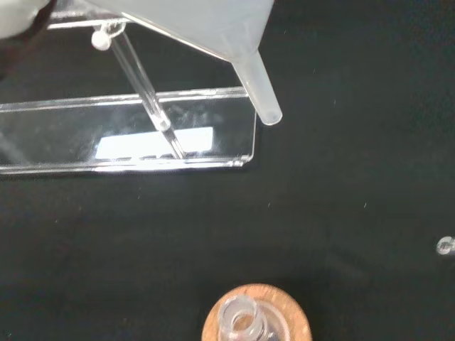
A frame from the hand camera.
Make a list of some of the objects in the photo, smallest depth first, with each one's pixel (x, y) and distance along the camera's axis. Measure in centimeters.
1. clear glass tube: [240, 317], 26.8 cm
2. round cork ring: [298, 323], 30.6 cm
3. clear glass tube: [126, 56], 36.1 cm
4. clear acrylic stand: [147, 130], 47.0 cm

